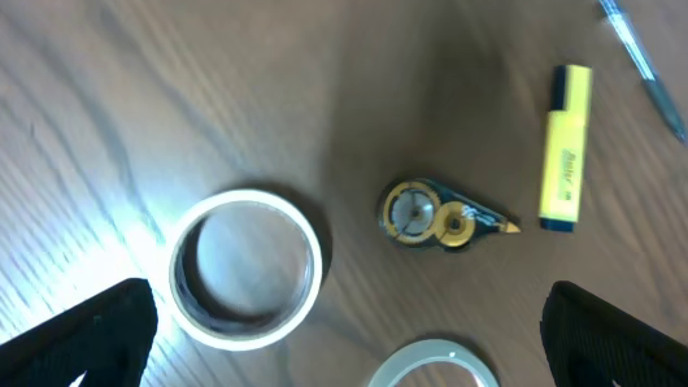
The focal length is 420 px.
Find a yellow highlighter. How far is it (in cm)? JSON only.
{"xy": [571, 77], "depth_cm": 29.3}
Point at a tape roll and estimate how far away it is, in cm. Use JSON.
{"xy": [231, 334], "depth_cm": 24.9}
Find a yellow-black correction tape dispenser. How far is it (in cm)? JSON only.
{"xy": [430, 217], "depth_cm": 27.4}
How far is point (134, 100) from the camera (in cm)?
25.8
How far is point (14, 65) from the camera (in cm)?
24.8
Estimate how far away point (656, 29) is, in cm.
32.2
